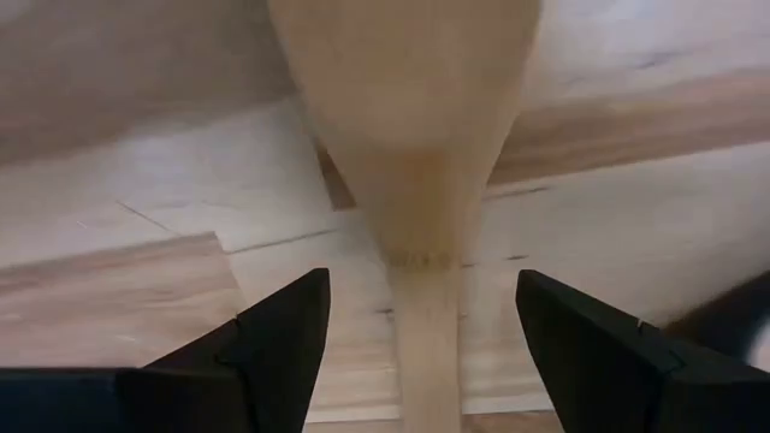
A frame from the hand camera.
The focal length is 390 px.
pointing at the wooden spatula: required horizontal and vertical move
Give it in cm. A rough figure will do. Reply in plain English. Centering the claw on the wooden spatula means moving it 1 centimeter left and 6 centimeters up.
